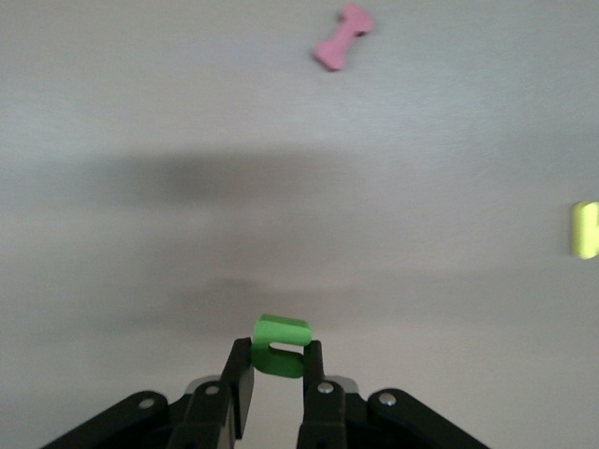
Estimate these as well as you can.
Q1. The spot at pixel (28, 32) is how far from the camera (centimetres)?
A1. Around 19.6cm.

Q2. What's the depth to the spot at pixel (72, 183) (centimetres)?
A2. That's 21.3cm.

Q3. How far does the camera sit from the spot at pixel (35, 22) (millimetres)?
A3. Maybe 195mm.

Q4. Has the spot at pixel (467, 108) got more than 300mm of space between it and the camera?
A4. no

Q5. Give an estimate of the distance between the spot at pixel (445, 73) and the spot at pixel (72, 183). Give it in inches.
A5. About 8.8in.

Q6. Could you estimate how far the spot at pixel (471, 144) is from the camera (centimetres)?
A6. 20.8cm or so.

